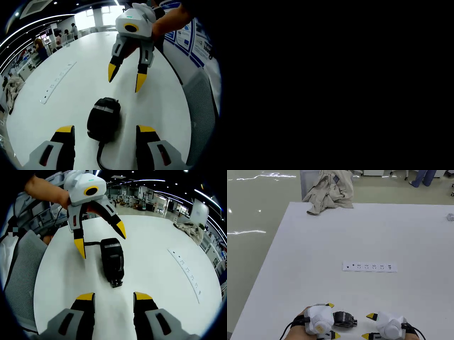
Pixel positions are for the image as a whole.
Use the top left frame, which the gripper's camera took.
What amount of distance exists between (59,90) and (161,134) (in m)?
0.37

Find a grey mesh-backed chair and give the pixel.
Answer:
(202, 103)

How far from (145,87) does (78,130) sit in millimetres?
244

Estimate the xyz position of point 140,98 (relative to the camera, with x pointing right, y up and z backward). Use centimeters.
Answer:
(9.6, -2.7, -21.4)

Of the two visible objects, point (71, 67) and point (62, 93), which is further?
point (71, 67)

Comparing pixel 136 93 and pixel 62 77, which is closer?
pixel 136 93

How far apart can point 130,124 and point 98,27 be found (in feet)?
17.13

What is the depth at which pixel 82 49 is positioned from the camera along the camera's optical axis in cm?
54.8

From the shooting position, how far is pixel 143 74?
6.08 inches

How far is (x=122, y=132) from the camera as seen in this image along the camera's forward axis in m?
0.16

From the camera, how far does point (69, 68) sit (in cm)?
35.9

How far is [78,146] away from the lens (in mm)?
136

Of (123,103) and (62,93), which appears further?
(62,93)

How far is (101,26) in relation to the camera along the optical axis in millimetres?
3437

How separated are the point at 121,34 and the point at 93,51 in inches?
15.22

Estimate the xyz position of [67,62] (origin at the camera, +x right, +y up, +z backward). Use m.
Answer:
(-0.267, 0.172, -0.410)

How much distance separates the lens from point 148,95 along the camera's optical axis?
0.22 m

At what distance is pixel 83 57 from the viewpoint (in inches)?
16.86
